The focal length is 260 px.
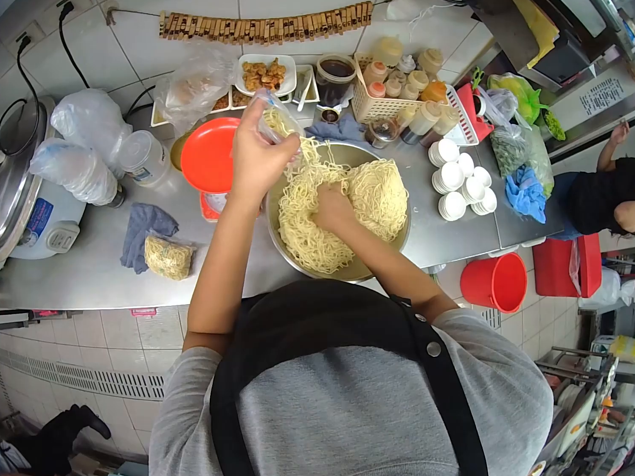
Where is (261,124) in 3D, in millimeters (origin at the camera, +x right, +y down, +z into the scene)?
(-69, -140, 297)

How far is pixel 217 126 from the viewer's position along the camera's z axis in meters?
0.454

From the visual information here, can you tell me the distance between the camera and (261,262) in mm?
611

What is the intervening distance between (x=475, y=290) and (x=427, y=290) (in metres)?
1.228

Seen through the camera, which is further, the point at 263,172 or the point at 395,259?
the point at 395,259

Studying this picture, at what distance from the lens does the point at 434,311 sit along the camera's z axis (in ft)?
1.113

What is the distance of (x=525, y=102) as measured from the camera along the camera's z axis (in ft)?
2.283

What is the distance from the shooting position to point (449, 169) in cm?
63.1

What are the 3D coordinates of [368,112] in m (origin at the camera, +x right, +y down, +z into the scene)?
(0.134, -0.330, 0.621)

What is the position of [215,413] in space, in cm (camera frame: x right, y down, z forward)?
(-8.9, 15.5, 17.9)

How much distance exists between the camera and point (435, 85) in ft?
1.860

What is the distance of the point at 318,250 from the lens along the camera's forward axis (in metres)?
0.543

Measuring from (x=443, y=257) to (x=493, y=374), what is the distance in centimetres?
56.5

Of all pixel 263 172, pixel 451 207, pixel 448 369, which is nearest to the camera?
pixel 448 369

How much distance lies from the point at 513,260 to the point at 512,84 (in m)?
0.968

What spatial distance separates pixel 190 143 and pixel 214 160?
69 mm

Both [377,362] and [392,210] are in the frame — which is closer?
[377,362]

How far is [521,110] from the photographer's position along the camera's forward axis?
72.1cm

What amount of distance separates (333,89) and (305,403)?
68.8cm

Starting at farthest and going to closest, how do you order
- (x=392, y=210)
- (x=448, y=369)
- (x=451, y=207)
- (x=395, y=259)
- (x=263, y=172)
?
(x=451, y=207)
(x=392, y=210)
(x=395, y=259)
(x=263, y=172)
(x=448, y=369)

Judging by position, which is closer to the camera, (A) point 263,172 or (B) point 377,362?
(B) point 377,362

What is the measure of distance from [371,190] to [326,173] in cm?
11.9

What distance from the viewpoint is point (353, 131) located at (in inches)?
25.91
